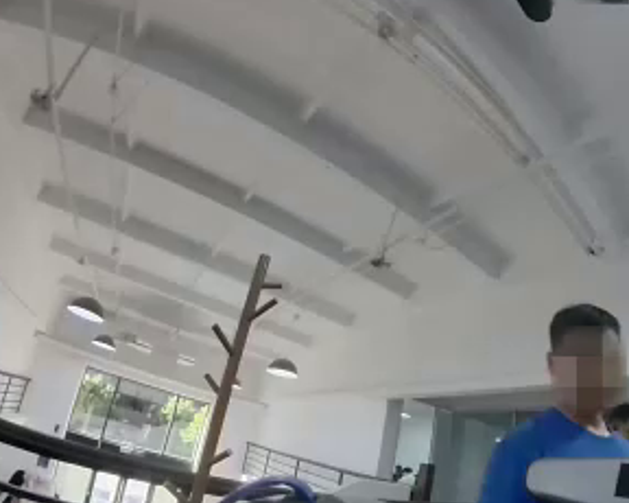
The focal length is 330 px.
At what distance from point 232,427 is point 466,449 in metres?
4.402

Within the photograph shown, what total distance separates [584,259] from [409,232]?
184.7cm

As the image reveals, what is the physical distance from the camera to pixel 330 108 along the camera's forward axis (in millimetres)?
2554

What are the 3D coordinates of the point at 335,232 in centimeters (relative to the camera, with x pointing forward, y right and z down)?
(397.7, 24.3, -22.3)

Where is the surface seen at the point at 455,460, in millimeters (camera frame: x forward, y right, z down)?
(4486, 2380, 3332)

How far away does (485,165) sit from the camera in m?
2.539

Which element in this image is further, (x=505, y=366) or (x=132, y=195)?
(x=132, y=195)

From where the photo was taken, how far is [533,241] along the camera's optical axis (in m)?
3.018

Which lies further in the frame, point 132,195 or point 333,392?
point 333,392

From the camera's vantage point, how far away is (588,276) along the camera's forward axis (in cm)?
299.4

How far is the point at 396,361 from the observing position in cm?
446.2

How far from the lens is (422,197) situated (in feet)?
10.158

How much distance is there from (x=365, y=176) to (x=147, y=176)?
243.5 cm

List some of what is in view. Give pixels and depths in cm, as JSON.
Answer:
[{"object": "coat rack", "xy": [234, 355], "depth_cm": 76.8}]

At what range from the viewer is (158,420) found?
5260mm

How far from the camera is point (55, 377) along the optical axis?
4594 millimetres

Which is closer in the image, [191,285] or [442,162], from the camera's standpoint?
[442,162]

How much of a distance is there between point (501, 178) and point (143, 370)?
20.148 ft
